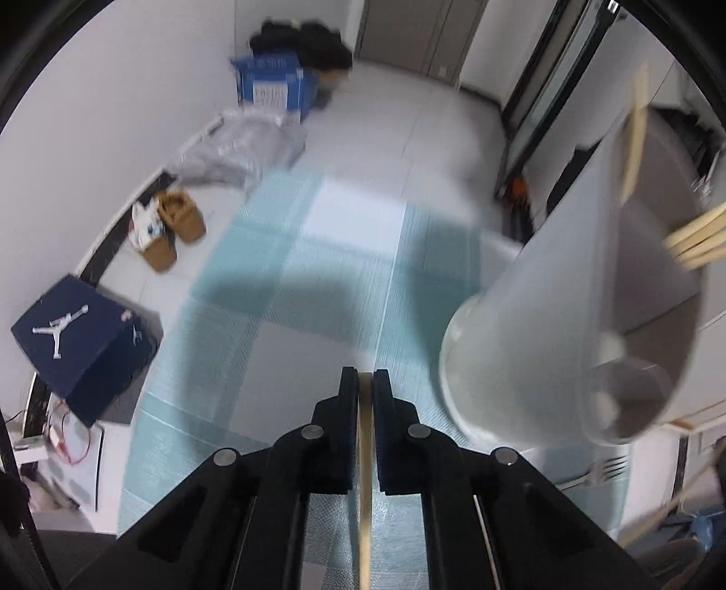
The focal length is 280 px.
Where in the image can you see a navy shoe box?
(86, 344)

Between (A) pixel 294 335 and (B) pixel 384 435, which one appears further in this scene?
(A) pixel 294 335

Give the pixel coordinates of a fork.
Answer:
(598, 472)

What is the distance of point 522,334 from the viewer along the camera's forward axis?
10.1cm

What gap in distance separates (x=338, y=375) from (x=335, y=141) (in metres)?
1.056

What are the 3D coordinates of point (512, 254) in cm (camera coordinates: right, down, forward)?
(14.6, -5.4, 24.1)

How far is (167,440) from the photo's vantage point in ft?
0.422

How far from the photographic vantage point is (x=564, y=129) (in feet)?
2.138

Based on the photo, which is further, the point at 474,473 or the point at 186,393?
the point at 186,393

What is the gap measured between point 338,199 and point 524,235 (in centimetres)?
86.3

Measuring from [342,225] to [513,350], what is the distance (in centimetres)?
16.0

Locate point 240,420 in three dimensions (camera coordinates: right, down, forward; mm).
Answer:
(-72, 66, 146)

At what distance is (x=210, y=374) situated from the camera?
15.3 cm

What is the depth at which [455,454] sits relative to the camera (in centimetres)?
6.5

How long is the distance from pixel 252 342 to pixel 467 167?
1.212 m

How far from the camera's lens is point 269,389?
157 mm

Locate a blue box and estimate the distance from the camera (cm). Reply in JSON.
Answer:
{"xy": [272, 84], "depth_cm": 79.1}

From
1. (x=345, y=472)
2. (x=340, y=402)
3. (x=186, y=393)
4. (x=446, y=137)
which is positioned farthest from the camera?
(x=446, y=137)

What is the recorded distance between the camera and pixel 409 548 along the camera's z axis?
0.128 m

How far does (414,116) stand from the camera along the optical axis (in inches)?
47.17
